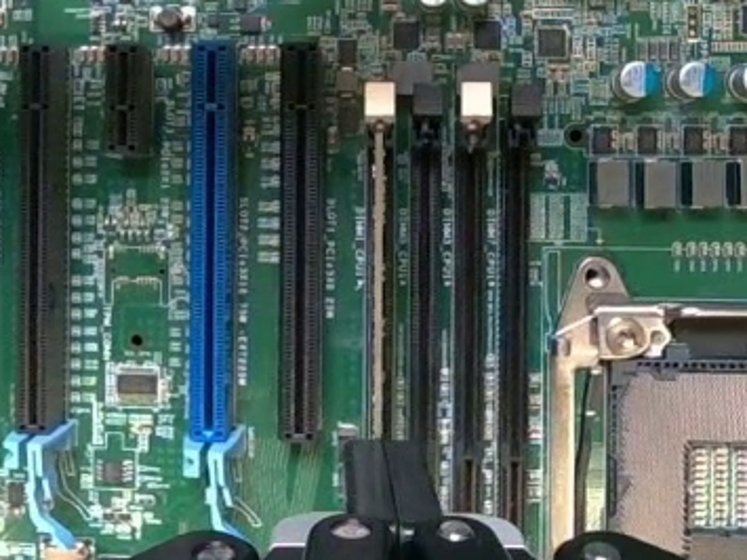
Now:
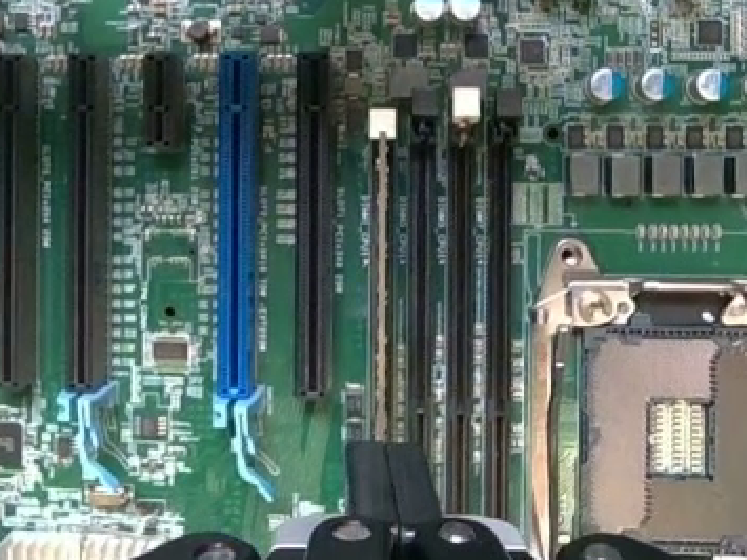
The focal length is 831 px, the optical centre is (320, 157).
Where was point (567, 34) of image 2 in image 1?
[591, 22]
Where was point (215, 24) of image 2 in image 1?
[189, 11]
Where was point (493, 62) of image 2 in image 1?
[506, 54]
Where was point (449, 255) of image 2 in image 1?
[456, 276]
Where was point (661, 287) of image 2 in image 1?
[701, 313]
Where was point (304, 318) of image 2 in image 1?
[289, 350]
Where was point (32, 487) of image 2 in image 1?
out of view
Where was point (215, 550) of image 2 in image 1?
on the gripper
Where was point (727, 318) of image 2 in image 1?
out of view
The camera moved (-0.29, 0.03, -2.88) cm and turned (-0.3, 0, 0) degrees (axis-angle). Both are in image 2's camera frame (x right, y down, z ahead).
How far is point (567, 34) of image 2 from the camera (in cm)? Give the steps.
Same point in image 1: (591, 22)
Lens distortion: small
Corrected for the turn = (591, 22) rotated by (0.3, 0, 0) degrees = (591, 18)
Shift in x = 591 - 567 = 24 px
Pixels from centre = 591 - 320 = 271 px
Depth = (focal length · move right - pixels from centre · move ahead) / shift = (831 · (-0.29) - 271 · (-2.88)) / 24 = (-240.99 - (-780.48)) / 24 = 539.49 / 24 = 22.5 cm
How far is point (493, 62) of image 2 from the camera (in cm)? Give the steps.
Same point in image 1: (506, 54)
Lens distortion: small
Corrected for the turn = (506, 54) rotated by (0.3, 0, 0) degrees = (506, 50)
Shift in x = 506 - 493 = 13 px
Pixels from centre = 506 - 320 = 186 px
Depth = (focal length · move right - pixels from centre · move ahead) / shift = (831 · (-0.29) - 186 · (-2.88)) / 13 = (-240.99 - (-535.68)) / 13 = 294.69 / 13 = 22.7 cm
